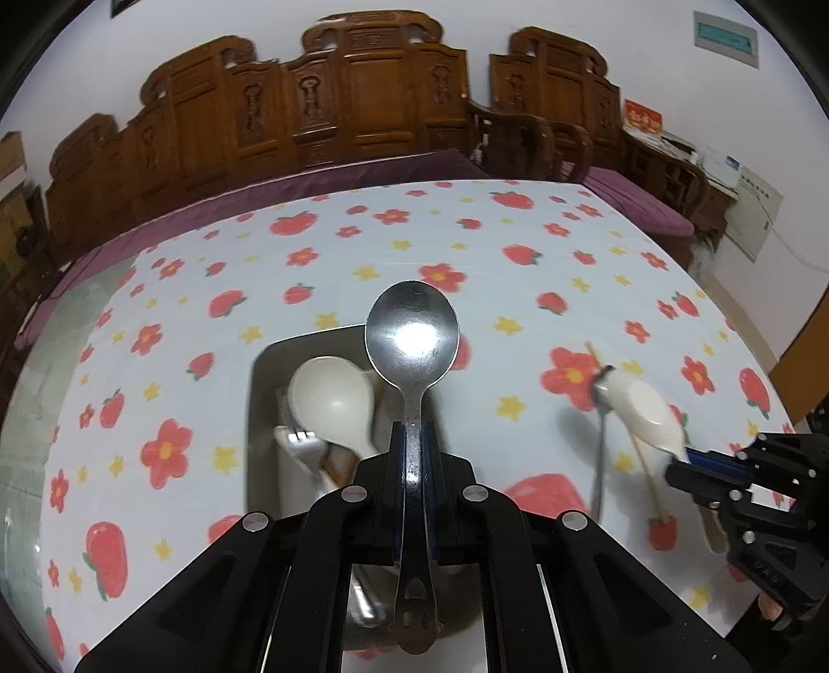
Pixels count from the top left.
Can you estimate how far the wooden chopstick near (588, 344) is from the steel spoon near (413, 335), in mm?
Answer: They're about 235 mm apart.
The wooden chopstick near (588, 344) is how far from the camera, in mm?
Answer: About 293 mm from the camera.
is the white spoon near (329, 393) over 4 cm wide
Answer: yes
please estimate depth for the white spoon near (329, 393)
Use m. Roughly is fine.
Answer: Close to 0.21 m.
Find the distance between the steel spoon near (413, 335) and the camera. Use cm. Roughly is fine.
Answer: I'd say 14 cm.
